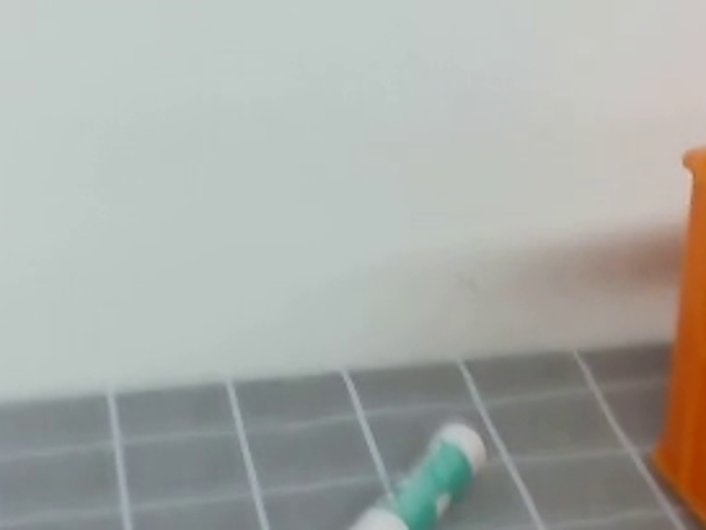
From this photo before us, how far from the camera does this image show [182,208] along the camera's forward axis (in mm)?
635

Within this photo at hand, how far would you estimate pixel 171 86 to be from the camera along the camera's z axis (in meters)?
0.607

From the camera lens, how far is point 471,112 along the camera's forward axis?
24.93 inches

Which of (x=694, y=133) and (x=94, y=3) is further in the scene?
(x=694, y=133)

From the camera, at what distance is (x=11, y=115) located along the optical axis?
60.3cm

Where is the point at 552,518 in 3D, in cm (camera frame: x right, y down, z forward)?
(7.5, 9.6, 59.7)

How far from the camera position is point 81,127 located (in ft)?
2.000

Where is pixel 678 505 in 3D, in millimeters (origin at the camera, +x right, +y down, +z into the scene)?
(124, 92, 604)

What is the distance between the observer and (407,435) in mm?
645

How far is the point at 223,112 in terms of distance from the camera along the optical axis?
616mm

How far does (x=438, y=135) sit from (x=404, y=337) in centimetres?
9.8

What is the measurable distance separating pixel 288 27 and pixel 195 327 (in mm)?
141

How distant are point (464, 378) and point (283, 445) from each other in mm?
92

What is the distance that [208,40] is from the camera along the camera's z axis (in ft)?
1.966

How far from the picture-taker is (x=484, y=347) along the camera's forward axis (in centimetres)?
69.5

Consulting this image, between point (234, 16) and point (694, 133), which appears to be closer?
point (234, 16)

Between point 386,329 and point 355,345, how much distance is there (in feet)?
0.050

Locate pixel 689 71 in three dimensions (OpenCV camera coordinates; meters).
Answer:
(0.135, -0.078, 0.638)

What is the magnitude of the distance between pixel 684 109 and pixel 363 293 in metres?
0.153

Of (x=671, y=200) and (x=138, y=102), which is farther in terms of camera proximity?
(x=671, y=200)

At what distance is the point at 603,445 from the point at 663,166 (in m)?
0.120
